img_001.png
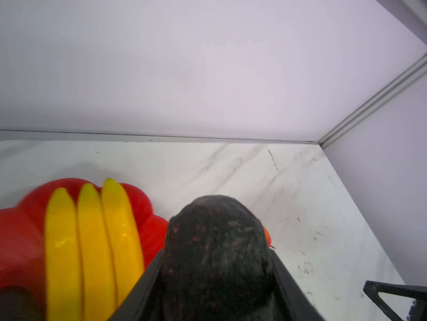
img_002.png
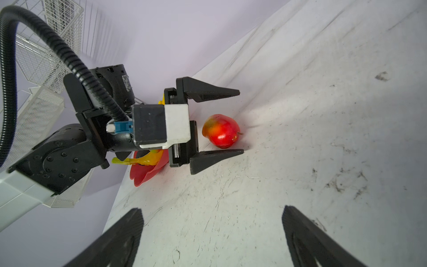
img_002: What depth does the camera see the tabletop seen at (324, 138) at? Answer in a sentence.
From the lens, the tabletop seen at (324, 138) is about 0.159 m away.
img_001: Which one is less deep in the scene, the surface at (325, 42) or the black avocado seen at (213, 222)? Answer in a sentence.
Comparing the surface at (325, 42) and the black avocado seen at (213, 222), the smaller distance from the camera belongs to the black avocado seen at (213, 222).
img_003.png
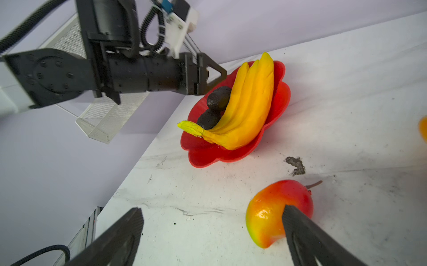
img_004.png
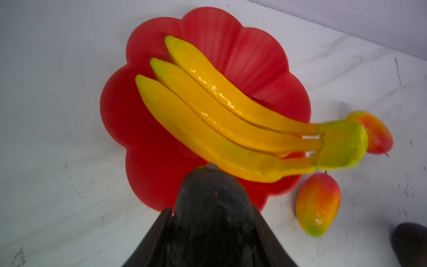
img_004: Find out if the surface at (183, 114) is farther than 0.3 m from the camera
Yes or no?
No.
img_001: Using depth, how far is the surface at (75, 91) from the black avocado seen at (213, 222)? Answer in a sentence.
The vector from the surface at (75, 91) to the black avocado seen at (213, 222) has a length of 0.354 m.
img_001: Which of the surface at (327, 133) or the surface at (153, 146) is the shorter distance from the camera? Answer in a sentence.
The nearer to the camera, of the surface at (327, 133) and the surface at (153, 146), is the surface at (153, 146).
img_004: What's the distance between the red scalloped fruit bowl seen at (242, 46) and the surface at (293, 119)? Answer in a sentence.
From the red scalloped fruit bowl seen at (242, 46) to the surface at (293, 119) it is 0.125 m.
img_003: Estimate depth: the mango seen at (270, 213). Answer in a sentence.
The z-distance from the camera to the mango seen at (270, 213) is 0.160 m.
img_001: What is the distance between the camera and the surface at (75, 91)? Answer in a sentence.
In camera coordinates, the surface at (75, 91) has a depth of 0.307 m.
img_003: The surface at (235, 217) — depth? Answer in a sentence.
The surface at (235, 217) has a depth from the camera of 0.225 m.
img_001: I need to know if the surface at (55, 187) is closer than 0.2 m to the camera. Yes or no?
No.
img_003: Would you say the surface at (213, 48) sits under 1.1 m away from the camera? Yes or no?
Yes.
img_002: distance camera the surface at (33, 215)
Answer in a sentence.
Seen from the camera, the surface at (33, 215) lies at a depth of 0.532 m.
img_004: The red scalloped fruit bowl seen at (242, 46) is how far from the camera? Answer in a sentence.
The red scalloped fruit bowl seen at (242, 46) is at a depth of 0.224 m.
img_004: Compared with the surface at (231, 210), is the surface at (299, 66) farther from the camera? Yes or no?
Yes.
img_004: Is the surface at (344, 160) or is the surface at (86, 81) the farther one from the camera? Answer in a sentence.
As for the surface at (344, 160) and the surface at (86, 81), the farther away is the surface at (86, 81).
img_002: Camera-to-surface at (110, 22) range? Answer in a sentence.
The depth of the surface at (110, 22) is 0.451 m.
